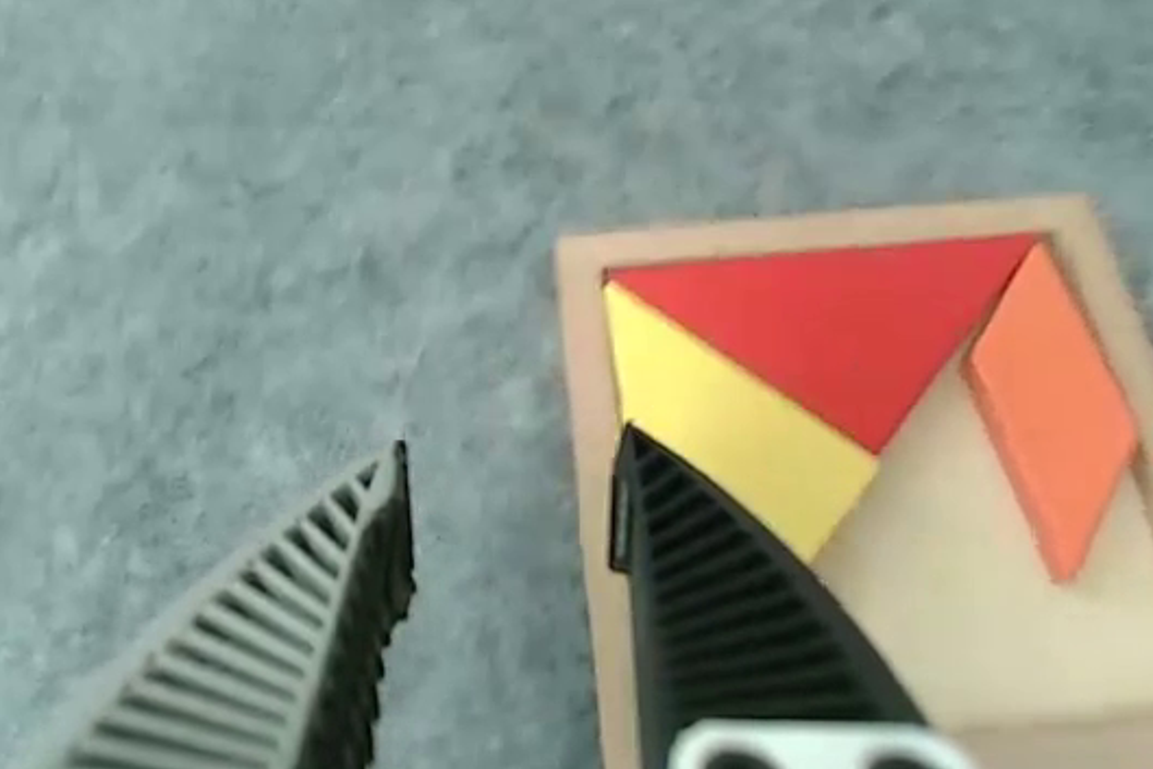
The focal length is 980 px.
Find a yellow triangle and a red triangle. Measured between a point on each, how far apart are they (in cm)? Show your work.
Yellow triangle: pixel (798, 475), depth ≈ 19.5 cm
Red triangle: pixel (851, 330), depth ≈ 21.0 cm
Gap in the image plane ≈ 3.3 cm
Depth gap = 21.0 − 19.5 = 1.5 cm
Straight-line distance = √(gap in the image plane² + depth gap²) = √(3.3² + 1.5²) = 3.6 cm
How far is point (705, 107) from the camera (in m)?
0.256
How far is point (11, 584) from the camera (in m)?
0.207
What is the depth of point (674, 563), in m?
0.108
